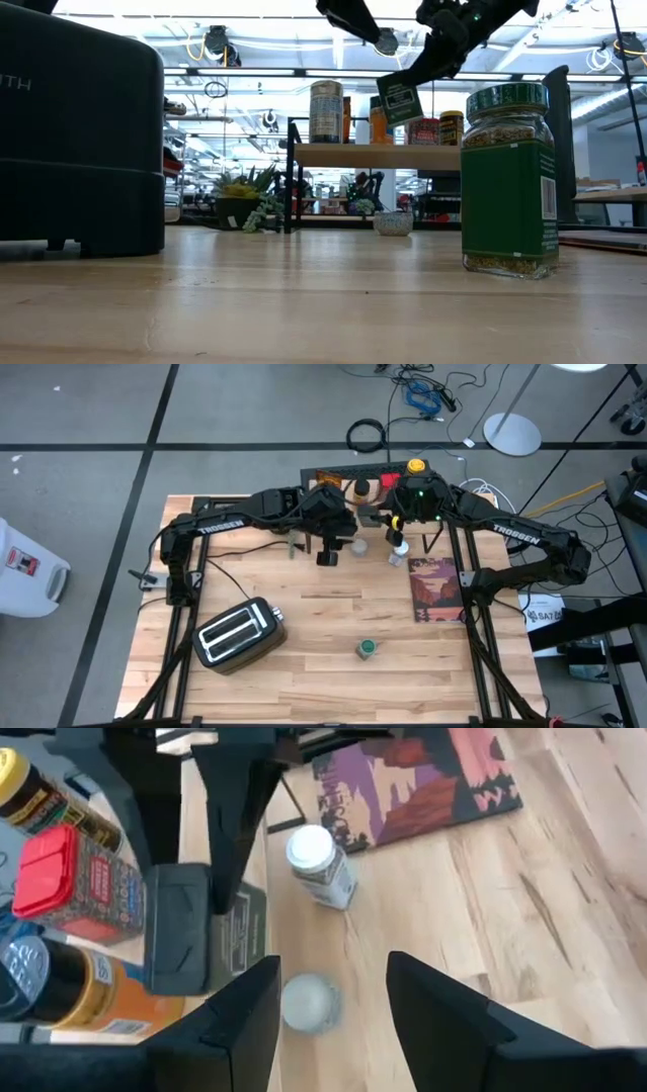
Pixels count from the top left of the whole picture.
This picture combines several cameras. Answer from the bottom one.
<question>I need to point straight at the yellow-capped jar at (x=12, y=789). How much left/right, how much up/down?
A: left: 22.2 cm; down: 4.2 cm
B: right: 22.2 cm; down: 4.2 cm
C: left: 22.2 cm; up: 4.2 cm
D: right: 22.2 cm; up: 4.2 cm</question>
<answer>C</answer>
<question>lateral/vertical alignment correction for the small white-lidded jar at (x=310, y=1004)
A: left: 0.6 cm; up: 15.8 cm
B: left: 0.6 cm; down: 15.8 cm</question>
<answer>B</answer>
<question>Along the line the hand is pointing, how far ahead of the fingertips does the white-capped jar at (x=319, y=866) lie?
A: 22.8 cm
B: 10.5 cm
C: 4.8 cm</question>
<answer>A</answer>
